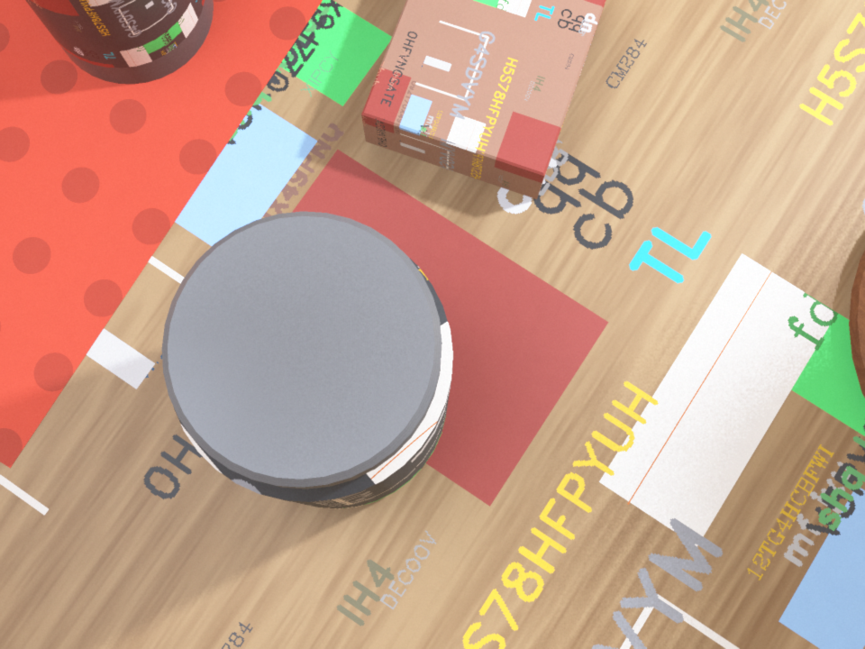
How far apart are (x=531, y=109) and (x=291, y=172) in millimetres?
98

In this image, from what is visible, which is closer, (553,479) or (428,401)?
(428,401)

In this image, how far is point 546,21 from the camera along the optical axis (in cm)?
38.5

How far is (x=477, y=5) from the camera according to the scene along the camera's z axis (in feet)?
1.266

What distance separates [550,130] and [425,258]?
0.068 m

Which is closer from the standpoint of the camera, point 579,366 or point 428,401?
point 428,401

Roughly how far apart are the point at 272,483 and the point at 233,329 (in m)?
0.042

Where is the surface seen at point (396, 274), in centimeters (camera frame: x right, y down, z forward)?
(-1.0, -1.4, 27.4)

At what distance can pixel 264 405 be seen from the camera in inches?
10.49

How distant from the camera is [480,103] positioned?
0.378 metres

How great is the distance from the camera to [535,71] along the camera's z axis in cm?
38.1

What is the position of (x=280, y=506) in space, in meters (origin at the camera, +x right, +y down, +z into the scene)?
(-0.056, 0.067, 0.377)

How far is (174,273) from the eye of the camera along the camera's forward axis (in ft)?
1.293

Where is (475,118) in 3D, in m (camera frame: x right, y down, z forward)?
(0.016, -0.077, 0.377)

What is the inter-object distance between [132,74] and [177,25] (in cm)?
3.0

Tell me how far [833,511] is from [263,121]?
0.873ft

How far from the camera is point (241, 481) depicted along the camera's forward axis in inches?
11.07

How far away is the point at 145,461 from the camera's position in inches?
14.95

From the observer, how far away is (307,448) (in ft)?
0.867
